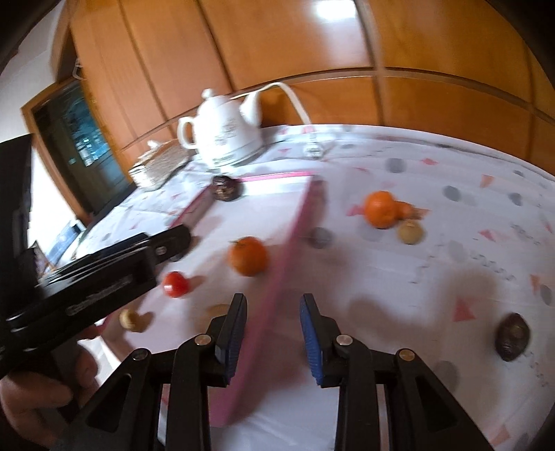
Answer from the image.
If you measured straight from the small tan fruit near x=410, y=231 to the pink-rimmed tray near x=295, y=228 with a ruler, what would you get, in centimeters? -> 12 cm or so.
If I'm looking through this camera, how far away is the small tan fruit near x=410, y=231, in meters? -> Around 0.18 m.
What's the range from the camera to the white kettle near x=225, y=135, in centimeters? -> It's roughly 40 cm from the lens.
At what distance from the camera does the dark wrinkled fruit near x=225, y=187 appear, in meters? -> It's about 0.32 m away.
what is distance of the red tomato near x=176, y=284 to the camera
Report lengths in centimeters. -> Somewhere near 21 cm.
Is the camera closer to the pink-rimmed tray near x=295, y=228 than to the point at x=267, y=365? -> no
